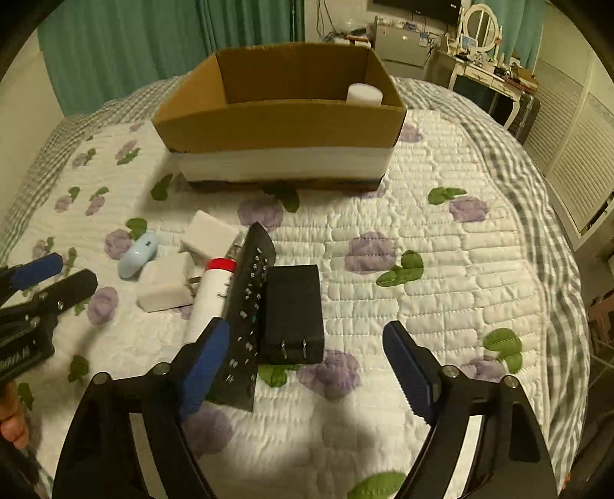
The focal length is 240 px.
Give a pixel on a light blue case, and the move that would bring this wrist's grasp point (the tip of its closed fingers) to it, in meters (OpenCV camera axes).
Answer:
(139, 255), offset (-0.159, -0.039, 0.054)

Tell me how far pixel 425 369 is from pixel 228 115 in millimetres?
203

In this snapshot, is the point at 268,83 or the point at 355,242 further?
the point at 268,83

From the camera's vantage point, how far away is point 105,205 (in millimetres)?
241

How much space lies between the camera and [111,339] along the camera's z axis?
0.14 metres

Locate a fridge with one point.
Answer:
[401,48]

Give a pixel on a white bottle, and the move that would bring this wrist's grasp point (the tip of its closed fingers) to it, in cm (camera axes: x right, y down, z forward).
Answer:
(364, 94), offset (5.1, -18.3, 4.2)

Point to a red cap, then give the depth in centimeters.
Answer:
(221, 264), 18.1 centimeters

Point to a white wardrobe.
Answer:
[575,134]

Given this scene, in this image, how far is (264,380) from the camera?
0.14 m

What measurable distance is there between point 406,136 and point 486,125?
0.17 m

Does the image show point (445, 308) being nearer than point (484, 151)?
Yes

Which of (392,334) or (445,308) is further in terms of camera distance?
(445,308)

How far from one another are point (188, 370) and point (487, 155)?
1.219 ft

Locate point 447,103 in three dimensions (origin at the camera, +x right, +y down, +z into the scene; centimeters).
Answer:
(27.1, -29.7, 32.1)

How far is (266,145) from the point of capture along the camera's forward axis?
0.19m

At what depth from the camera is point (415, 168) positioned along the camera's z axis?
248 millimetres

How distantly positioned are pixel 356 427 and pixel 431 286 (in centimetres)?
12.2

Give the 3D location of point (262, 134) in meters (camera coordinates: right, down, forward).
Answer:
(-0.036, -0.101, 0.175)

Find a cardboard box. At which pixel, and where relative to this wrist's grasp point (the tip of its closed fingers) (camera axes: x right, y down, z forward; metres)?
[280, 115], offset (-0.021, -0.146, 0.029)

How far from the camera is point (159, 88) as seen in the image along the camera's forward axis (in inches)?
16.26

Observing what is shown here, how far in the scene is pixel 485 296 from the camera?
15.1cm

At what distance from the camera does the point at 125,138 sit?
12.10 inches
